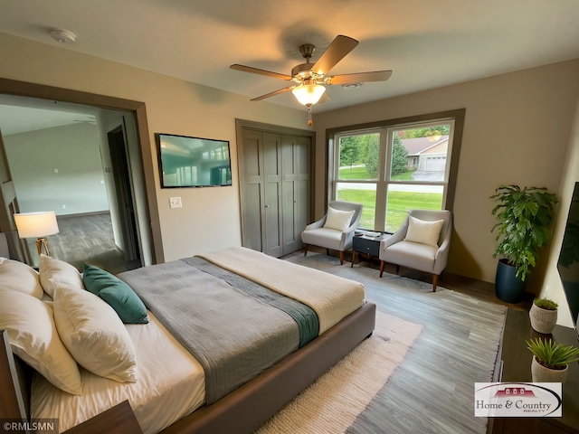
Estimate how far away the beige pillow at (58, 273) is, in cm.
152.0
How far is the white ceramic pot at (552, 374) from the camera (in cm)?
97.6
